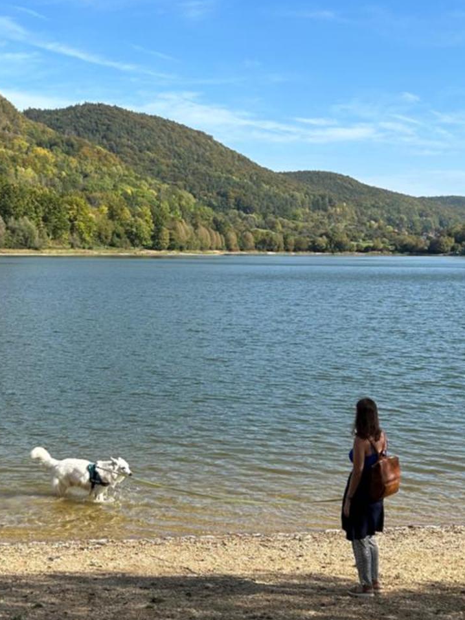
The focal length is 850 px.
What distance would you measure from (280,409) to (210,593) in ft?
46.2

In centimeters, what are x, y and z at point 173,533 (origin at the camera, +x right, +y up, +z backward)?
(-98, -373, -1439)

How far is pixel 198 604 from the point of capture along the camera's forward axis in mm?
10191

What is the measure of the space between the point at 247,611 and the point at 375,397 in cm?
1711

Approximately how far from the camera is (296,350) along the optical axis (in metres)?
39.1

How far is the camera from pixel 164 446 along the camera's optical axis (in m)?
20.2

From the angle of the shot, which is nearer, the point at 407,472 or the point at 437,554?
the point at 437,554

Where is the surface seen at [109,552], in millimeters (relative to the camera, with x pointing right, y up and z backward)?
(-1848, -3637, -12950)

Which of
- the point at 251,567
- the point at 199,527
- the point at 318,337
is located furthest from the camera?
the point at 318,337

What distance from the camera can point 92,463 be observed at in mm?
16227

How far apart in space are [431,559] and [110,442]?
1009 cm

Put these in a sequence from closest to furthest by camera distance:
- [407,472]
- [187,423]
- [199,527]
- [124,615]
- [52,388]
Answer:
[124,615] < [199,527] < [407,472] < [187,423] < [52,388]

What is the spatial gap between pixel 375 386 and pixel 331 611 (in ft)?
63.0

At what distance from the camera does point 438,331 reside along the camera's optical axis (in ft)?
160

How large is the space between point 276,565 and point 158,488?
17.3ft

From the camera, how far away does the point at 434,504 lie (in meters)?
16.1

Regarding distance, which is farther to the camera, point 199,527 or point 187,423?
point 187,423

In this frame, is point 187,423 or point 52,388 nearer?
point 187,423

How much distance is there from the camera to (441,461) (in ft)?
62.7

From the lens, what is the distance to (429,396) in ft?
89.1

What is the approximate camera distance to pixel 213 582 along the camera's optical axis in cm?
1122

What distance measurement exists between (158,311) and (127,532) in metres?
43.6

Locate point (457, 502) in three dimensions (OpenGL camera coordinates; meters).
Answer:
(4.24, -3.63, -16.17)
